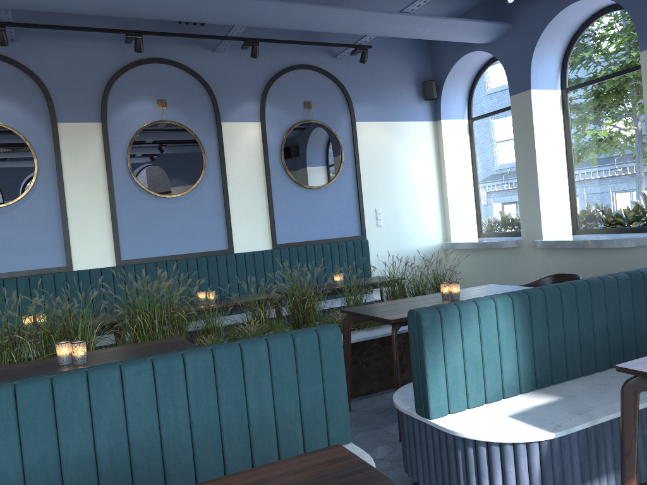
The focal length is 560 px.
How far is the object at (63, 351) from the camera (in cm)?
305.8
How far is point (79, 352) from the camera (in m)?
2.992
